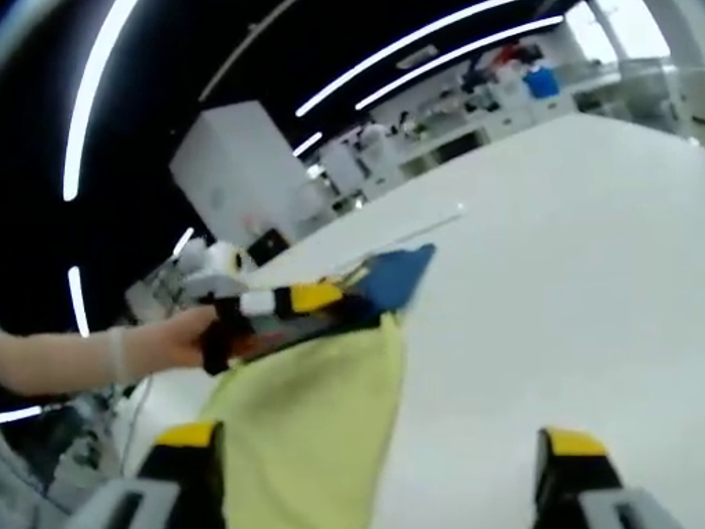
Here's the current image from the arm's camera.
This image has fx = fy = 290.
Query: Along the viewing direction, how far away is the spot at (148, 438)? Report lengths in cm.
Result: roughly 44.5 cm
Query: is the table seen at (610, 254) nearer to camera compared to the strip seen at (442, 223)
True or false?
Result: true
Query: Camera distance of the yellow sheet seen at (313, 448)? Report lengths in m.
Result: roughly 0.198 m
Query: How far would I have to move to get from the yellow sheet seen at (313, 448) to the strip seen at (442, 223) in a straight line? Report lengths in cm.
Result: roughly 39.2 cm
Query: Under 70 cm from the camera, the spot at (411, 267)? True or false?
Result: true
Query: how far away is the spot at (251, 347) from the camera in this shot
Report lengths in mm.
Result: roughly 327 mm
